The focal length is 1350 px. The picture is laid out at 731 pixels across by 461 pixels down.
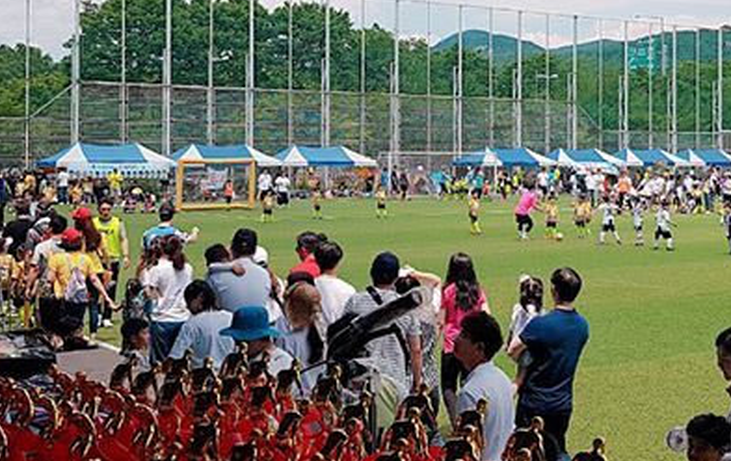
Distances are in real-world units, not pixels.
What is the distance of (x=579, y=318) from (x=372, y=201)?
52.6m

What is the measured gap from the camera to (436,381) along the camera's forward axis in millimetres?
9519

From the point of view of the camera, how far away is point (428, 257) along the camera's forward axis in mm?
28925

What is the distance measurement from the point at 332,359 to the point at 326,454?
3258 mm

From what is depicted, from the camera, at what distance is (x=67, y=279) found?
601 inches

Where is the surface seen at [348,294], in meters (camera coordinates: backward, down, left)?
(-10.10, 0.48, 0.13)

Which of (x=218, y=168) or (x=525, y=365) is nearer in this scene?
(x=525, y=365)

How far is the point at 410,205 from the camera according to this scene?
5713 cm

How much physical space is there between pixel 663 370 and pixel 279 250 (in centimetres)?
1705

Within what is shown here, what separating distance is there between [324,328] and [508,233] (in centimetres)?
2869

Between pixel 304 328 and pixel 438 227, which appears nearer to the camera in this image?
pixel 304 328

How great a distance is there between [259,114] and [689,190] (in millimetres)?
23844

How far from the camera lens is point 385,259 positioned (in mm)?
9171

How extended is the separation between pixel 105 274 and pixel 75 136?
4471 cm

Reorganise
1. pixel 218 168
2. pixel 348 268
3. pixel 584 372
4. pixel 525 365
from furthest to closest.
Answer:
1. pixel 218 168
2. pixel 348 268
3. pixel 584 372
4. pixel 525 365

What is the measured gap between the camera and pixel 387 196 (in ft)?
217

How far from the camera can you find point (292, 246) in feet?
104

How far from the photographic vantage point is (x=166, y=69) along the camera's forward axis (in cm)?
6271

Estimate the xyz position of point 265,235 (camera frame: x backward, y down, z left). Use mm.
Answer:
(-36372, 125, 2702)

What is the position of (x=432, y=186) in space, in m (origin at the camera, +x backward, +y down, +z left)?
(-70.25, -2.28, -3.49)

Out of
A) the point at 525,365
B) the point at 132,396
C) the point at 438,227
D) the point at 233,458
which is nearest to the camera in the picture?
the point at 233,458

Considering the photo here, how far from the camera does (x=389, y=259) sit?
30.0 feet

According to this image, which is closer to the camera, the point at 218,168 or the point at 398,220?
the point at 398,220
